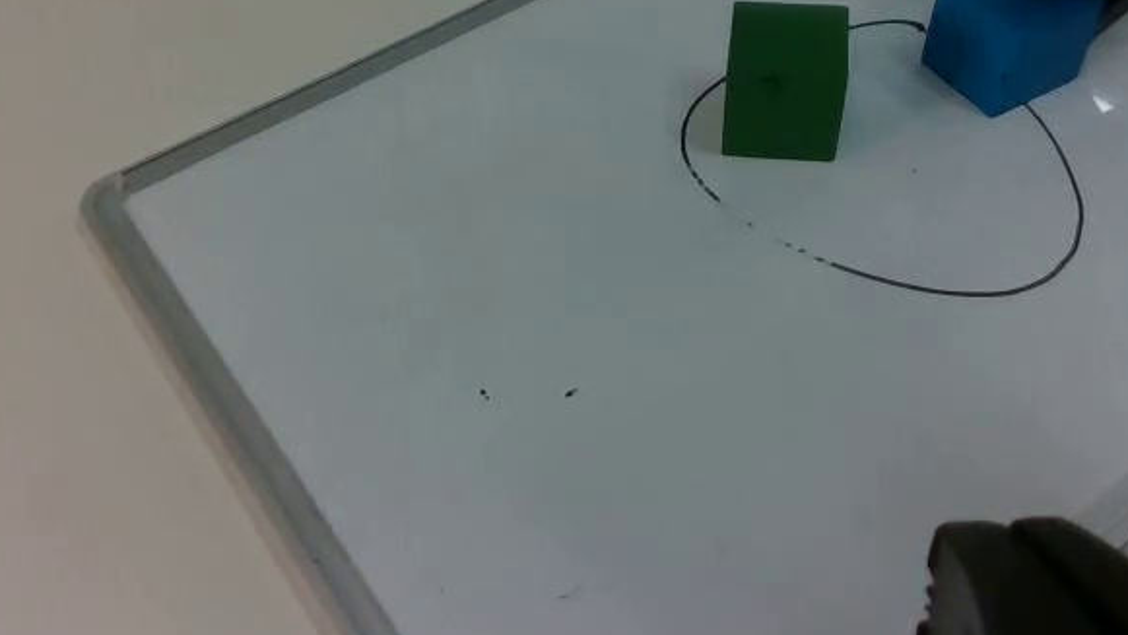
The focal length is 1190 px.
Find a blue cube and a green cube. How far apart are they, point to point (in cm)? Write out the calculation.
Blue cube: at (1010, 28), depth ≈ 51.1 cm
Green cube: at (785, 82), depth ≈ 50.4 cm
Difference across the image ≈ 10.0 cm
Depth difference = 51.1 - 50.4 = 0.7 cm
Total distance = √(difference across the image² + depth difference²) = √(10.0² + 0.7²) = 10.0 cm
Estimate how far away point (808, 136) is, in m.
0.523
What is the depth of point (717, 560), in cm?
41.2
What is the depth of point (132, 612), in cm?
41.4
